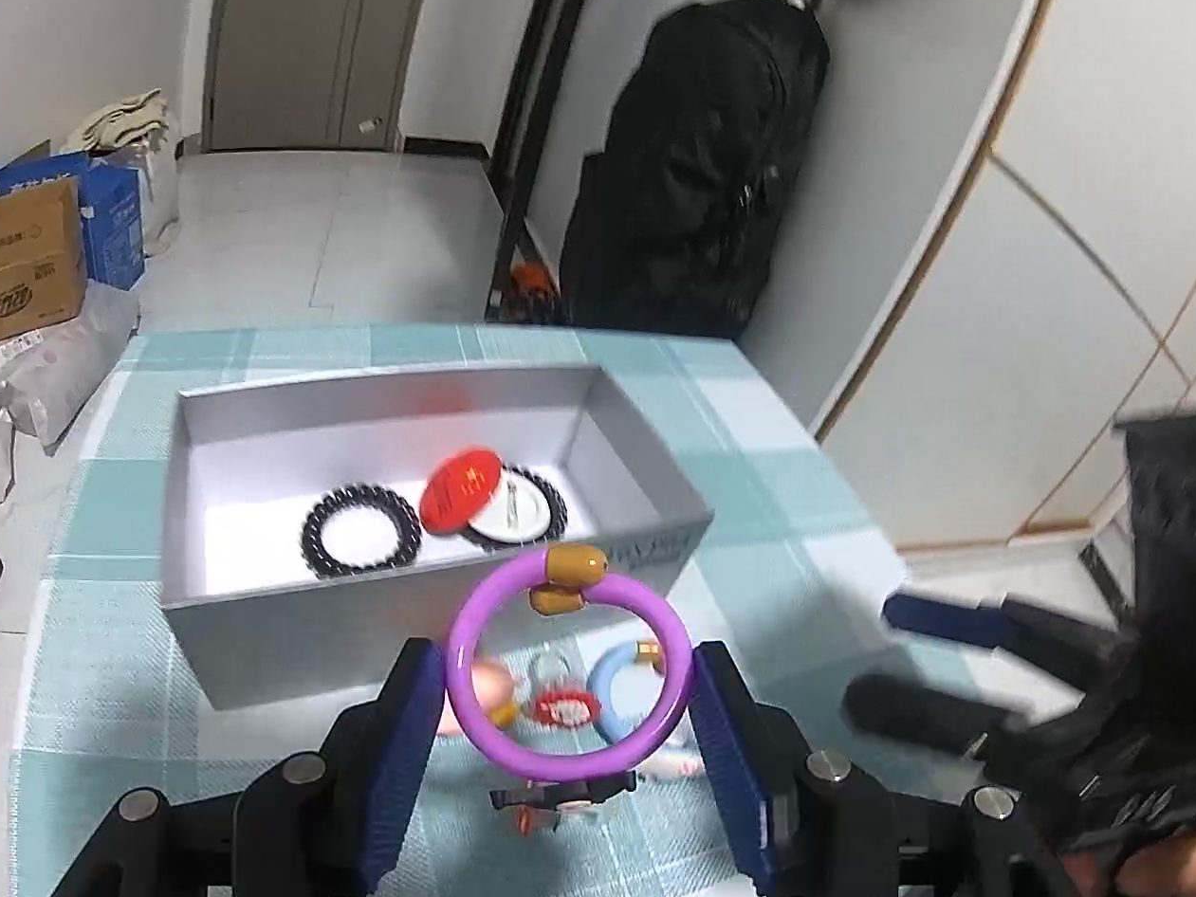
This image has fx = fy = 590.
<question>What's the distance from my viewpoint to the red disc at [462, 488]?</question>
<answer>24.2 cm</answer>
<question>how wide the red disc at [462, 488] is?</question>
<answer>4.4 cm</answer>
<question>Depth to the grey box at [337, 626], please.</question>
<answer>15.9 cm</answer>
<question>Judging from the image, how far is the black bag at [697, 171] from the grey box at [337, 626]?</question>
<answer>50.2 cm</answer>
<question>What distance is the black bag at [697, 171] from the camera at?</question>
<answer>46.4 cm</answer>
